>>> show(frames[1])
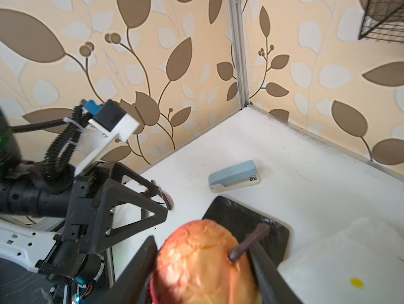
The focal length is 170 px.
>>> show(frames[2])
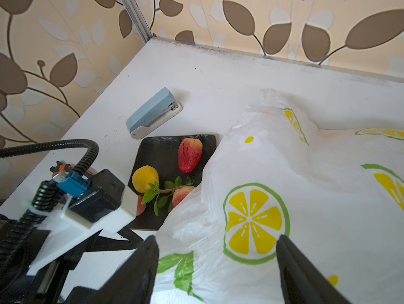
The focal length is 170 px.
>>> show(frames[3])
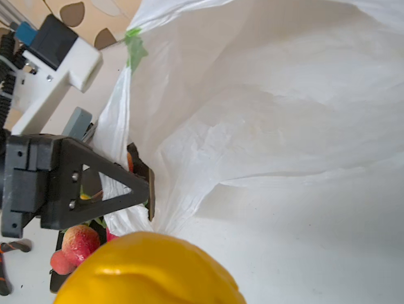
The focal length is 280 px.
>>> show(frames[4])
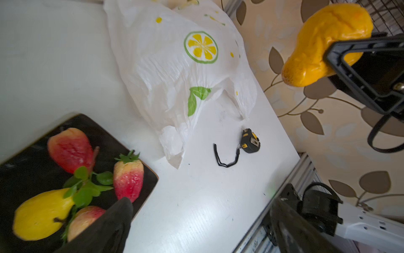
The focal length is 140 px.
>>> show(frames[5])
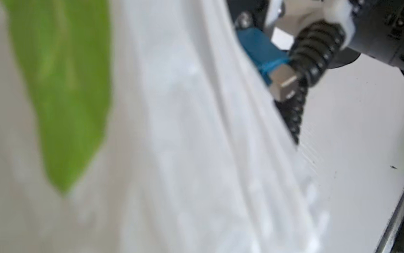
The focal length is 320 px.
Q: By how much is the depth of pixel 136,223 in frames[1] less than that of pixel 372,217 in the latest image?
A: 0.138 m.
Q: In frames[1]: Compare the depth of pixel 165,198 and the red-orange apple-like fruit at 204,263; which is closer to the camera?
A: The red-orange apple-like fruit at 204,263.
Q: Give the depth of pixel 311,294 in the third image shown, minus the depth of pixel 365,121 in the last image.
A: -0.081 m.
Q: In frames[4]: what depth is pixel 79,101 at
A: 0.292 m.
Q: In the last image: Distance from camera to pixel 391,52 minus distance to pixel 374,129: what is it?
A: -0.203 m.
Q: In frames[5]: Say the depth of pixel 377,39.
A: 0.138 m.
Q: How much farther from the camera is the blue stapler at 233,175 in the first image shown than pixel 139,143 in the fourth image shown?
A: 0.164 m.
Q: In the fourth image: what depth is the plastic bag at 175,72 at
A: 0.247 m.
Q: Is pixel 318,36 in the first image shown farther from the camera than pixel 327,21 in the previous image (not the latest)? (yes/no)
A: Yes.
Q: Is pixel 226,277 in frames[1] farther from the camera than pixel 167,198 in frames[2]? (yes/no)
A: No.
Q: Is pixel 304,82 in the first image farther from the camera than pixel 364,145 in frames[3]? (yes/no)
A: Yes.
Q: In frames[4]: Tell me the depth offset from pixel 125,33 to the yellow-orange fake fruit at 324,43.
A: -0.138 m.
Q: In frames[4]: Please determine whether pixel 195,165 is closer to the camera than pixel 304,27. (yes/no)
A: No.
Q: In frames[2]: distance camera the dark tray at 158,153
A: 0.428 m.
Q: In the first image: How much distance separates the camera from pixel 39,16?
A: 0.399 m.
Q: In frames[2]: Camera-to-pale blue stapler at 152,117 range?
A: 0.457 m.
